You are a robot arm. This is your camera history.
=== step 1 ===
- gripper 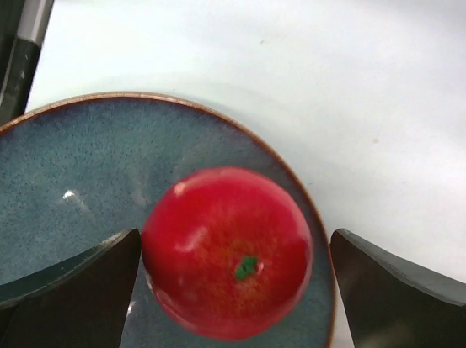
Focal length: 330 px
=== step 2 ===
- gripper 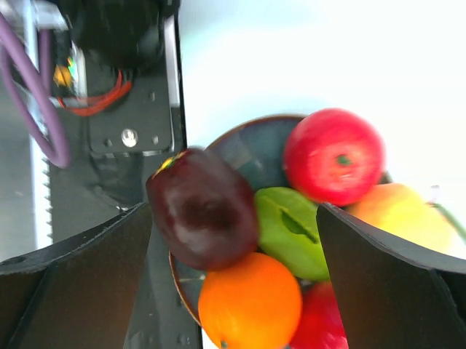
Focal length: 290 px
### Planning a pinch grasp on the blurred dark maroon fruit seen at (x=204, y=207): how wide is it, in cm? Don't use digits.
seven centimetres

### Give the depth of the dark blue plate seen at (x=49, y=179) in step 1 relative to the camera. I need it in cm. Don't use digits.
seventeen centimetres

